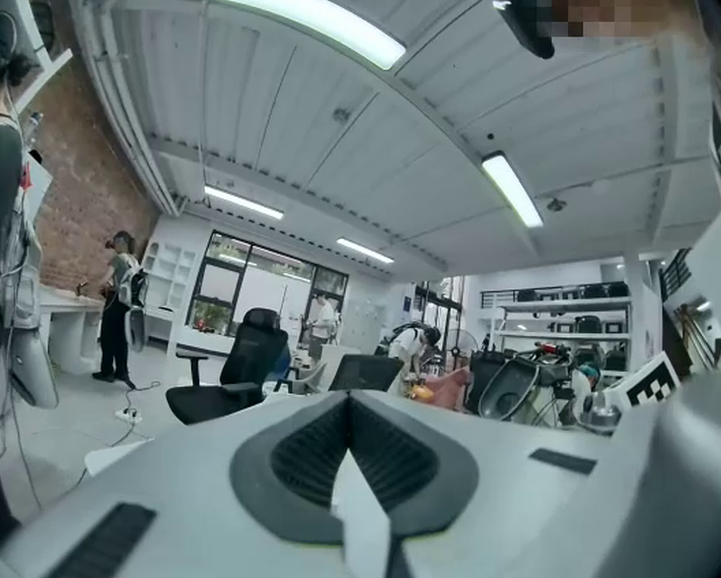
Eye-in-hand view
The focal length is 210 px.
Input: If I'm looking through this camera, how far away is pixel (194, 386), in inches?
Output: 43.7 inches
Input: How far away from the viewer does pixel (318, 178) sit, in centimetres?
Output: 243.2 centimetres
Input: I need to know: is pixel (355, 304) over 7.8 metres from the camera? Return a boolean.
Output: False
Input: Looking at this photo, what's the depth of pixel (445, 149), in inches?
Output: 66.8 inches
